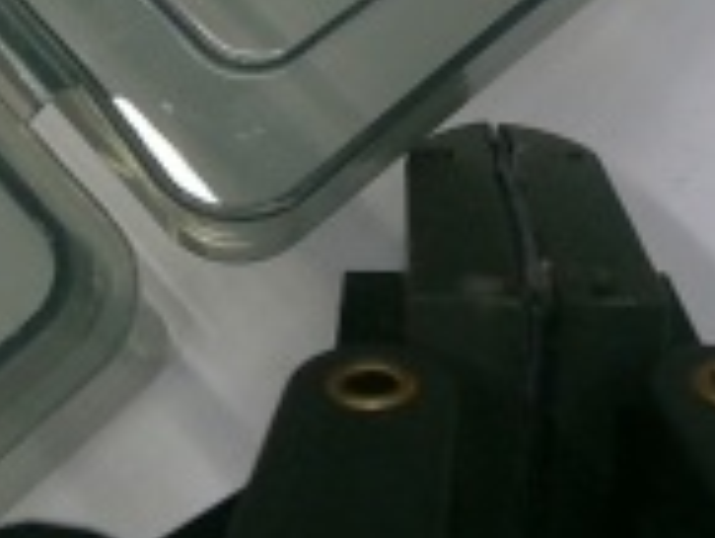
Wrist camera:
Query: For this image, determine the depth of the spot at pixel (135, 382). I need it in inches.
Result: 4.4
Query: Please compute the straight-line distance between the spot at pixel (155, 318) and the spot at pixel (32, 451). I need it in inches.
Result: 0.7
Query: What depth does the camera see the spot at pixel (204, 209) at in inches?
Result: 4.5
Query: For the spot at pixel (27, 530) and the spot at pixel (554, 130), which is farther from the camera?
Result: spot at pixel (554, 130)
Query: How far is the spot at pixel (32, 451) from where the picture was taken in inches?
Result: 4.3
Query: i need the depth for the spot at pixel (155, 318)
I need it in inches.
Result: 4.4
